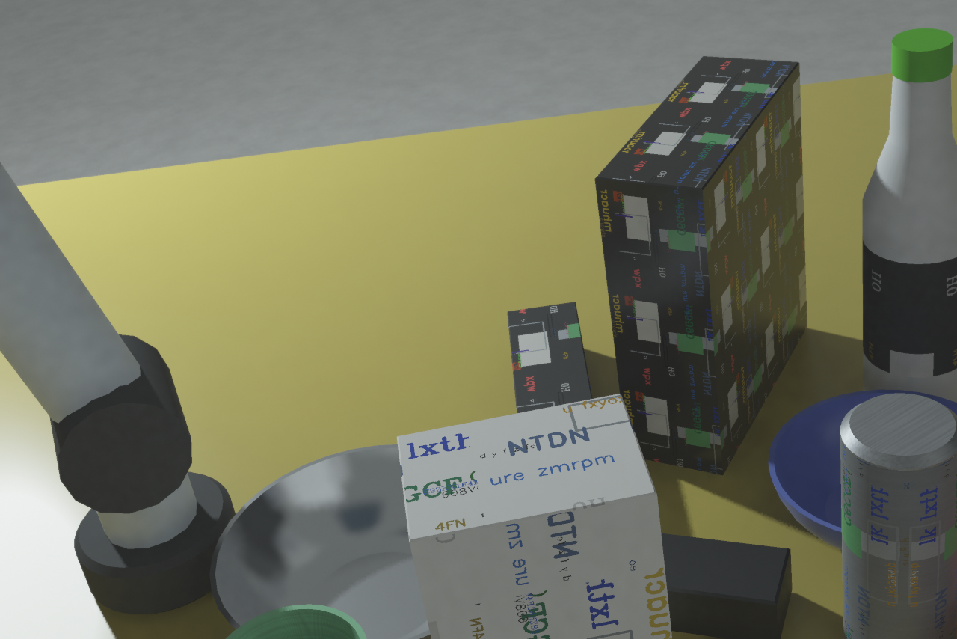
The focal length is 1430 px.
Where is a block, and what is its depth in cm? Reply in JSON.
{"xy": [727, 587], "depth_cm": 70.5}
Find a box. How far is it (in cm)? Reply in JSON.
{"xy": [706, 257], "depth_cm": 74.4}
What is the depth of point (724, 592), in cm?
70.2
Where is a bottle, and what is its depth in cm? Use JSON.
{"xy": [914, 228], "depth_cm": 75.7}
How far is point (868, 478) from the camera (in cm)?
62.1
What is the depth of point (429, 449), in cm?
60.9
